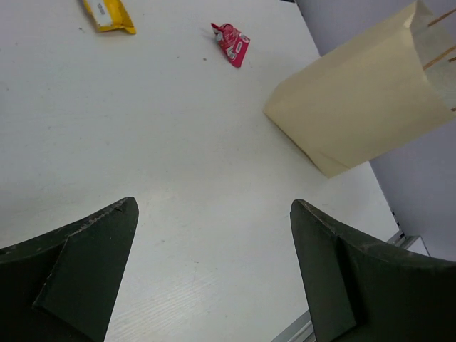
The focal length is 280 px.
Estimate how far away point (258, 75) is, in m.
0.584
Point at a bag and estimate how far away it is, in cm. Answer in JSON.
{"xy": [382, 90], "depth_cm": 39.1}
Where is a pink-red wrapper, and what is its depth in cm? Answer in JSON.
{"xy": [233, 43], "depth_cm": 54.7}
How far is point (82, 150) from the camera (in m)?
0.357
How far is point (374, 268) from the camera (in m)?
0.066
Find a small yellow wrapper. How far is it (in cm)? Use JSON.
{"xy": [110, 14], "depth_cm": 41.1}
